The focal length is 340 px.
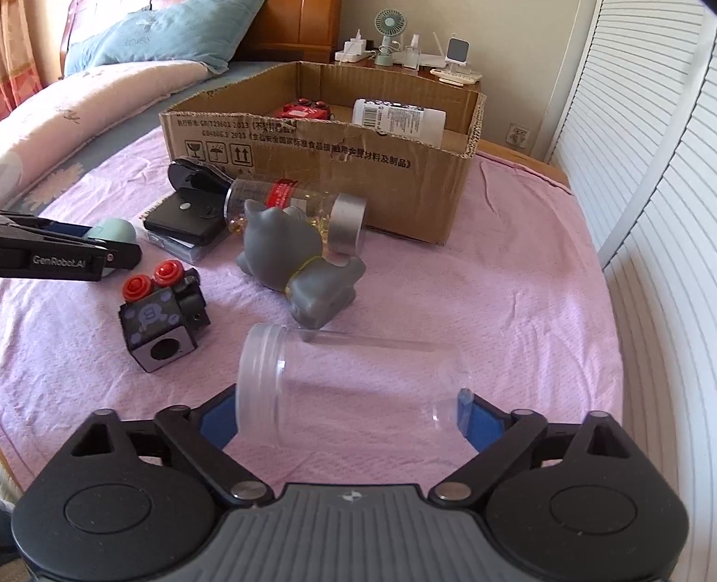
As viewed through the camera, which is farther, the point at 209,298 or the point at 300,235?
the point at 209,298

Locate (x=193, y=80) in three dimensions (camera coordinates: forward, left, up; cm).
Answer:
(77.9, 46.7, 61.5)

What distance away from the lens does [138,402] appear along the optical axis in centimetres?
15.1

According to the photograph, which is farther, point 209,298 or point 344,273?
point 209,298

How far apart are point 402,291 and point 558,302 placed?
0.402 ft

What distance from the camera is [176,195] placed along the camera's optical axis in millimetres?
244

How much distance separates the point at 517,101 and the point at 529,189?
3.335 feet

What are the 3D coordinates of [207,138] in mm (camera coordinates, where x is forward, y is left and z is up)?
(236, 118, 122)

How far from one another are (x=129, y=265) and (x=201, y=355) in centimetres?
9.6

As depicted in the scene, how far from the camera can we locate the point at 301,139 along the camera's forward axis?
0.217 m

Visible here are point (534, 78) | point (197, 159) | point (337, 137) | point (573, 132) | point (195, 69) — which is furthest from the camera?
point (534, 78)

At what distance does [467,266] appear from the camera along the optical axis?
0.793ft

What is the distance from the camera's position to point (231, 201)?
212mm

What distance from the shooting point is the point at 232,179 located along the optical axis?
255 mm

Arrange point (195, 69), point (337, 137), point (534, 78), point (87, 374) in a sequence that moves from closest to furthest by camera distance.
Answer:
1. point (87, 374)
2. point (337, 137)
3. point (195, 69)
4. point (534, 78)

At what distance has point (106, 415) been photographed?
7.4cm

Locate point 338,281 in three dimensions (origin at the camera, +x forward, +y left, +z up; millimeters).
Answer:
(175, 10, 5)

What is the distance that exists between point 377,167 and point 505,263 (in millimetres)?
122

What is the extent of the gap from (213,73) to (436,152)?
0.979 m

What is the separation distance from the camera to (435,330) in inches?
7.94

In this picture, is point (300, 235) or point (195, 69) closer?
point (300, 235)

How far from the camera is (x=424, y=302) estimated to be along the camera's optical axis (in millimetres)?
216

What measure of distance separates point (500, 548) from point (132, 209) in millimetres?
342
